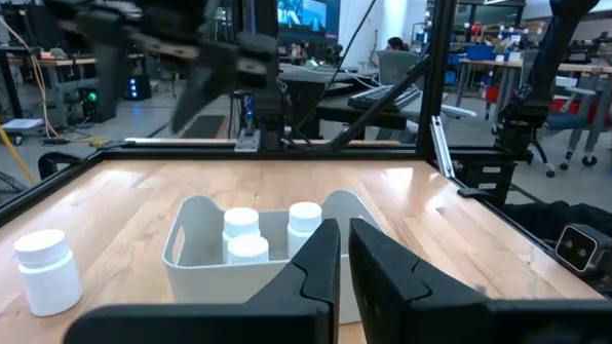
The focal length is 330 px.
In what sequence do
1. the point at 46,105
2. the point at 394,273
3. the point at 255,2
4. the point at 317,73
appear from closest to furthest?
the point at 394,273, the point at 255,2, the point at 317,73, the point at 46,105

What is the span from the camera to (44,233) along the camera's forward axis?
1.022 feet

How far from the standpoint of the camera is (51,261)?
0.301 metres

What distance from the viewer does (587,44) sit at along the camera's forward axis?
2954mm

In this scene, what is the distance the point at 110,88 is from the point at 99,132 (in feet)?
11.327

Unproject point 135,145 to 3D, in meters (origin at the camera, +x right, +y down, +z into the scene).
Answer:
(-0.394, -0.062, 0.769)

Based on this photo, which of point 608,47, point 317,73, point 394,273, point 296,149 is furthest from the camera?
point 608,47

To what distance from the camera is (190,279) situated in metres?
0.253

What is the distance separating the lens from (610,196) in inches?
96.11

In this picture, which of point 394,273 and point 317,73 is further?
point 317,73

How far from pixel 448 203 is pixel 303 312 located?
58.5 centimetres

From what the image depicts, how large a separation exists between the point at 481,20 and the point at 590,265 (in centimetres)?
450.8

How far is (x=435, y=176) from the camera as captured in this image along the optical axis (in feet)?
2.270

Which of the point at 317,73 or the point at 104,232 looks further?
the point at 317,73

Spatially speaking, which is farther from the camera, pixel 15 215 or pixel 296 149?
pixel 296 149

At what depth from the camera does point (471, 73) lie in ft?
13.785

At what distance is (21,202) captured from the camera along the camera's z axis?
1.607ft

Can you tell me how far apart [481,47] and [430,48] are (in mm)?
3678

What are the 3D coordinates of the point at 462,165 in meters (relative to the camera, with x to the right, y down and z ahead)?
(0.382, -0.015, 0.801)

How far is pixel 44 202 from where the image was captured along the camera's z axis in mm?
515

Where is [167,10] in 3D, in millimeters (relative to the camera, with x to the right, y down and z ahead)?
(-112, -132, 270)

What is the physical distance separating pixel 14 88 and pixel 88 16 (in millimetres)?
4100

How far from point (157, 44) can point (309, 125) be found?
0.781 metres
